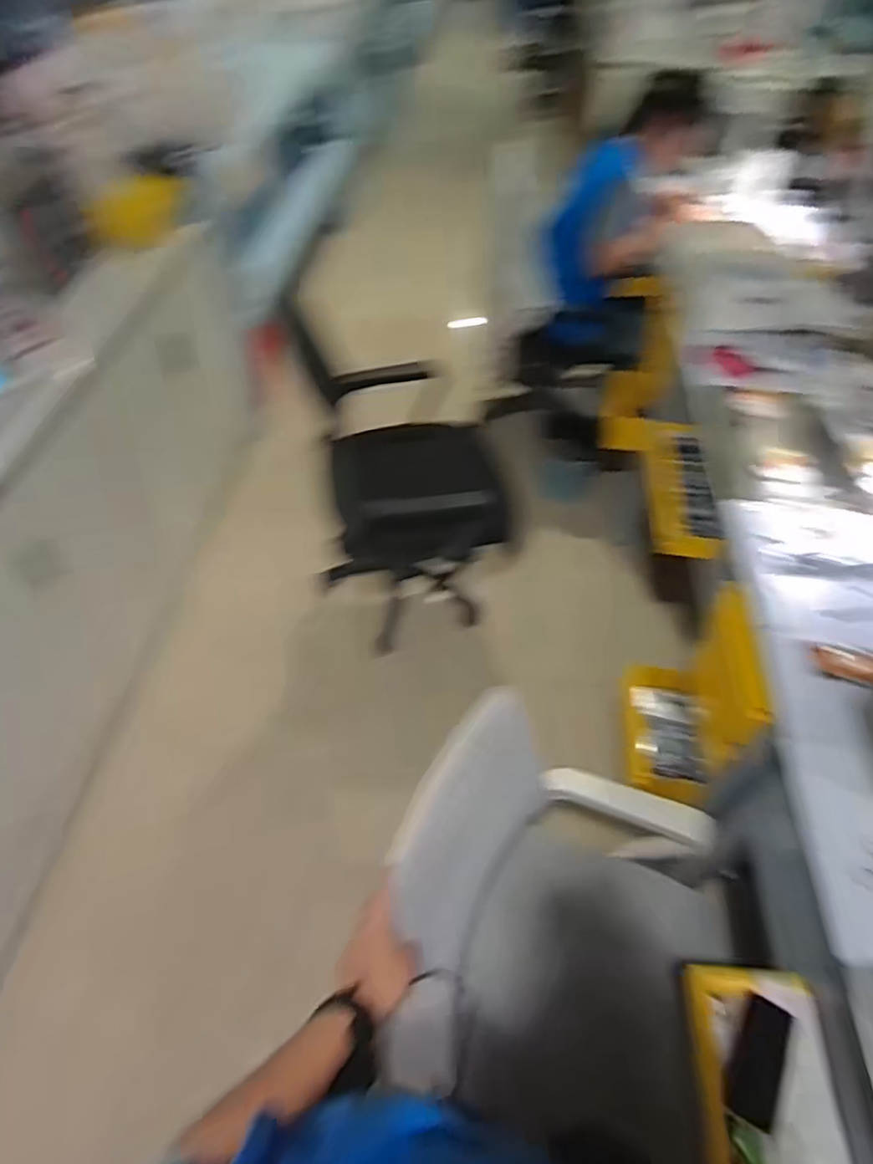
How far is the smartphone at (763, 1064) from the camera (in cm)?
84.2
